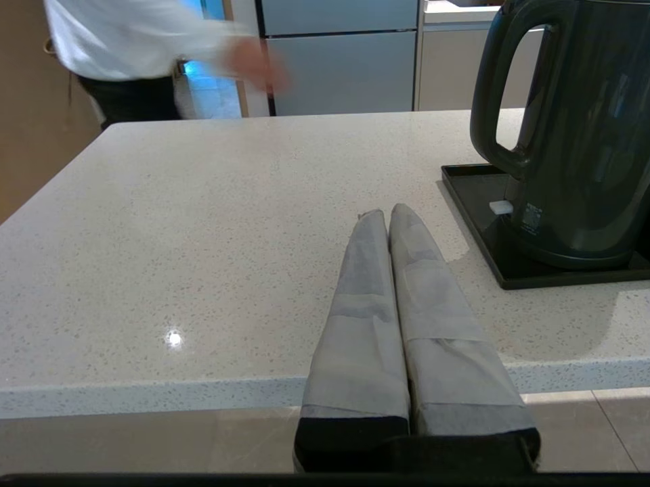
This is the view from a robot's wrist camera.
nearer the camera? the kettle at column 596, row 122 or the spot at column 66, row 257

the kettle at column 596, row 122

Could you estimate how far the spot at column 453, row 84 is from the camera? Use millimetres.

approx. 2098 millimetres

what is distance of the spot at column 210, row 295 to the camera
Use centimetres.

approx. 43.6 centimetres

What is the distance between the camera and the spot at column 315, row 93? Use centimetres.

approx. 208.3 centimetres

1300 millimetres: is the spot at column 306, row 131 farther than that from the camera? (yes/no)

no

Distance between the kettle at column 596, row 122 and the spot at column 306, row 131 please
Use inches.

approx. 19.6 inches

